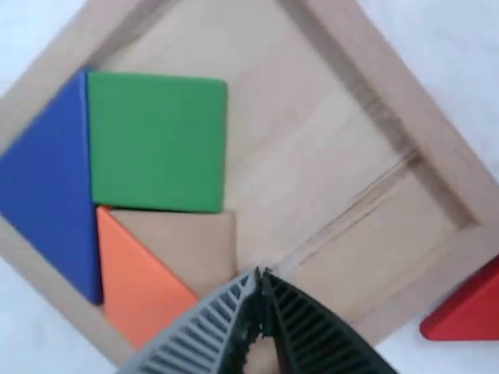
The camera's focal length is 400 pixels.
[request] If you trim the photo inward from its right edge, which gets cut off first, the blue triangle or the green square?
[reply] the green square
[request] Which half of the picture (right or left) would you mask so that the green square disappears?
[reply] left
